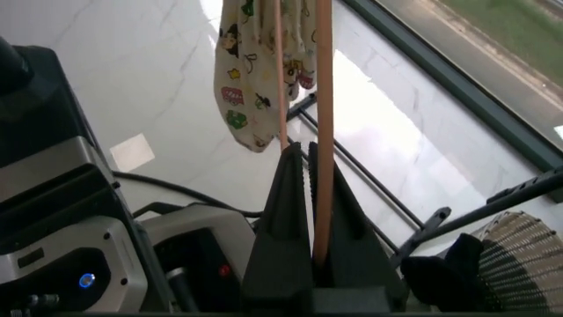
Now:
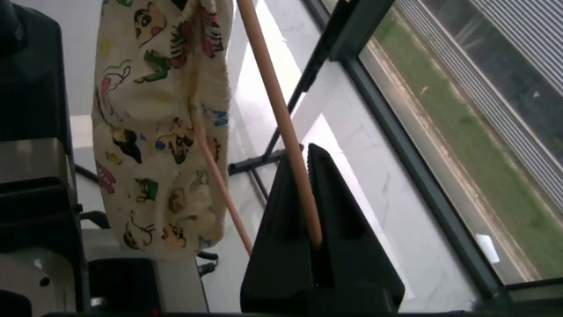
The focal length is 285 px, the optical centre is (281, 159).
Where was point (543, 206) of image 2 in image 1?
out of view
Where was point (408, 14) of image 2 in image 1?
out of view
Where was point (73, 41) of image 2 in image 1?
[99, 69]
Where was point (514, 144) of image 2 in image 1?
out of view
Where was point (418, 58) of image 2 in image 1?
out of view
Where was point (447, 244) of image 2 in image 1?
[511, 142]
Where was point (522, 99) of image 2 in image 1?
out of view
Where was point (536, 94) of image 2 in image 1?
out of view
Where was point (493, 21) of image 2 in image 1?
out of view
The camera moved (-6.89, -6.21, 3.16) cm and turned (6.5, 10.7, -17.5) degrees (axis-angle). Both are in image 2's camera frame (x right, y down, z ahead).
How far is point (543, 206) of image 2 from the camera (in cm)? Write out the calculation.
Match in image 1: out of view, so can't triangulate
Depth ≈ 105.6 cm
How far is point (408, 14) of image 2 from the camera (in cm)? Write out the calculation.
Match in image 1: out of view, so can't triangulate
Depth ≈ 137.5 cm
